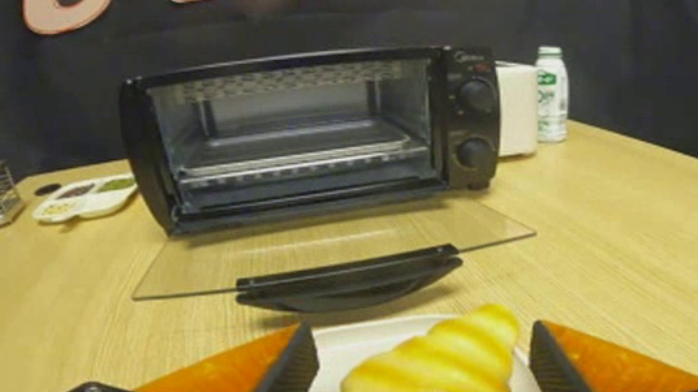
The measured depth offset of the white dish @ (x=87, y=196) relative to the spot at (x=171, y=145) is 16.6 cm.
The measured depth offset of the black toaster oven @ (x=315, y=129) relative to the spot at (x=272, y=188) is 11.9 cm.
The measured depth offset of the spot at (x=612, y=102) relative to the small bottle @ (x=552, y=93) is 41.2 cm.
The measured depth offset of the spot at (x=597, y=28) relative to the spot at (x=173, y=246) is 48.4 cm.
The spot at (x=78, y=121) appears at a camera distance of 81.9 cm.
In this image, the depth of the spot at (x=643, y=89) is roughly 86.9 cm.
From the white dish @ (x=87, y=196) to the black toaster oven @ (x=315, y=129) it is 37.1 cm.
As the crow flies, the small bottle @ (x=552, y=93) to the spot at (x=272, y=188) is 43.0 cm.
